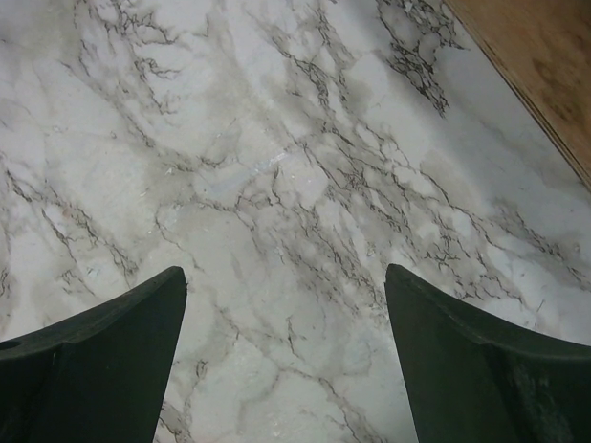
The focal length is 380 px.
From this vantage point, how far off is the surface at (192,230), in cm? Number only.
28.1
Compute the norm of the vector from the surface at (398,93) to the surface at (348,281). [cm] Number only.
14.9
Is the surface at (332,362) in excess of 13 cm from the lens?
Yes
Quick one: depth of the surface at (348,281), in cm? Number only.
27.8
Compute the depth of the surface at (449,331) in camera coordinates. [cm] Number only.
8.5
